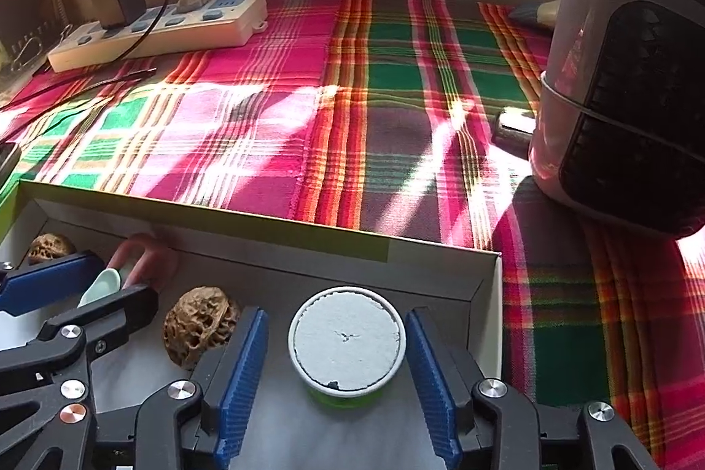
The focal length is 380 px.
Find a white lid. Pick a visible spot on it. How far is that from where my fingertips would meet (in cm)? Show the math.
Where the fingertips would meet: at (335, 326), depth ≈ 12.9 cm
White lid: at (346, 343), depth ≈ 10.3 cm
Forward = object depth - fingertip depth = 10.3 - 12.9 = -2.6 cm
Right of the fingertips ≈ 0.3 cm
Down from the fingertips ≈ -0.2 cm
Total distance = √(forward² + right² + down²) = √((-2.6)² + 0.3² + (-0.2)²) = 2.6 cm
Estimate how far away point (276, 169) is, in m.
0.193
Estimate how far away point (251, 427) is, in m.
0.117
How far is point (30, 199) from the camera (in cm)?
16.7
